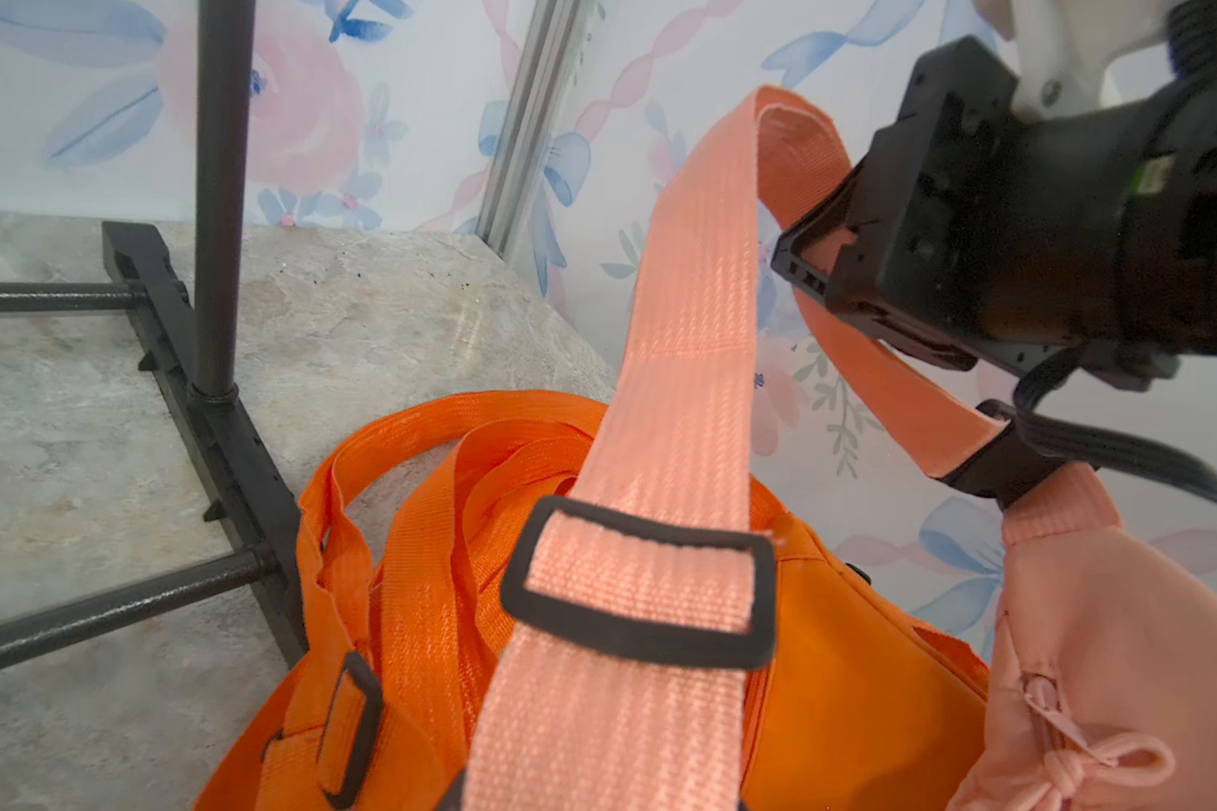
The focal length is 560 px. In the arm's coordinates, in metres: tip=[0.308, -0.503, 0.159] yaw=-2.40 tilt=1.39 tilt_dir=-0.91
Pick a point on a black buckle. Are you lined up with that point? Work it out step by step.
Black buckle: at (357, 669)
Going straight down, the gripper lands at: (592, 784)
Gap right in the image ~ -0.046 m
Gap up in the image ~ 0.048 m
Image right, in the arm's axes = (cos(yaw), sin(yaw)) = (cos(-2.40), sin(-2.40)) = (-0.737, -0.675)
Image up, in the arm's axes = (-sin(yaw), cos(yaw)) = (0.675, -0.737)
Move = gap right * image right + gap up * image up = -0.046 * (-0.737, -0.675) + 0.048 * (0.675, -0.737) = (0.066, -0.004) m
Target = tip + move = (0.308, -0.503) + (0.066, -0.004) = (0.374, -0.507) m
Length of the move = sqrt(0.066**2 + (-0.004)**2) = 0.066 m
Lined up (within 0.02 m)? 0.066 >= 0.02, so no
